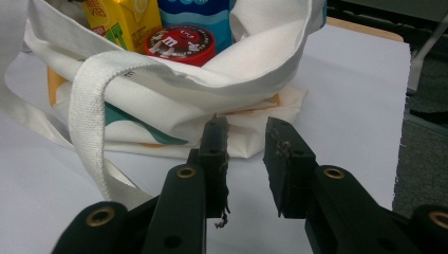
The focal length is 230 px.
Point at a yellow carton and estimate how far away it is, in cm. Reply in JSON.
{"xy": [124, 19], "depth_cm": 19.4}
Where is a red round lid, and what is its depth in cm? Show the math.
Location: (181, 43)
Endpoints: (151, 35), (215, 50)
Apparent size = √((215 − 151)² + (50 − 35)²) = 66 px
Physical size ≈ 6.2 cm
Distance from the camera = focal length × physical size / apparent size = 230 × 6.2 / 66 = 21.6 cm
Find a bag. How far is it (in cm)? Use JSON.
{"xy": [164, 95], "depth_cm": 16.2}
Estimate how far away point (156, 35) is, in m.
0.21
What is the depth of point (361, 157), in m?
0.22
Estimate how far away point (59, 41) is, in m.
0.18
